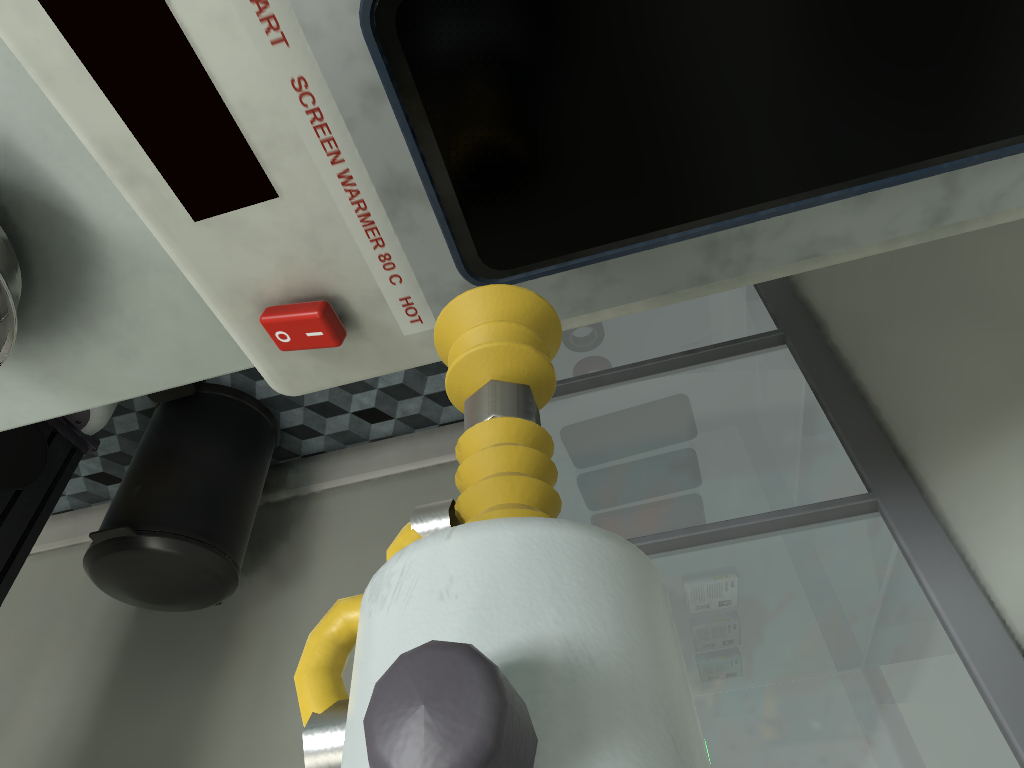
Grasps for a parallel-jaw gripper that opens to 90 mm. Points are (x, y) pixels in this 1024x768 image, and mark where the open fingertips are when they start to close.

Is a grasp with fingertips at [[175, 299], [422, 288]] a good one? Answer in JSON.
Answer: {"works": false, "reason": "slips"}

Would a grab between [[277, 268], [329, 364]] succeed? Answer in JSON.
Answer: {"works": true}

